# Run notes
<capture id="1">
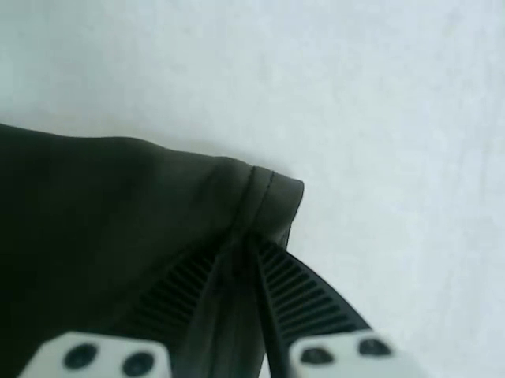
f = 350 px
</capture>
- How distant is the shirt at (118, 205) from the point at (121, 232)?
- 1.0 centimeters
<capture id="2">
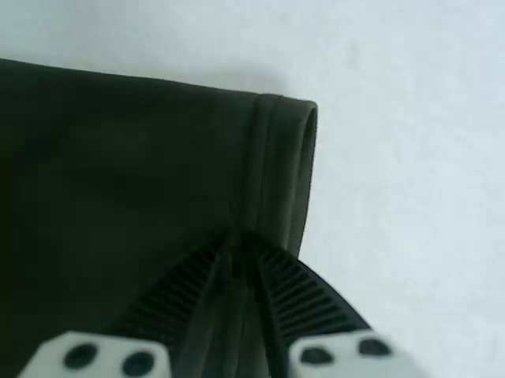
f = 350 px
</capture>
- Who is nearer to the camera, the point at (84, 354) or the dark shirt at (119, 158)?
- The point at (84, 354)
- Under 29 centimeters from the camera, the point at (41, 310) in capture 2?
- Yes
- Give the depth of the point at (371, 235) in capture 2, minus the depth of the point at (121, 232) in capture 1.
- 2.3 centimeters
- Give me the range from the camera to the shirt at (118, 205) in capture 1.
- 12.9 centimeters
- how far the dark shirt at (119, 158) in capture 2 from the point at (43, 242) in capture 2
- 4.5 centimeters
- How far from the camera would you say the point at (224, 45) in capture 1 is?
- 12.7 centimeters
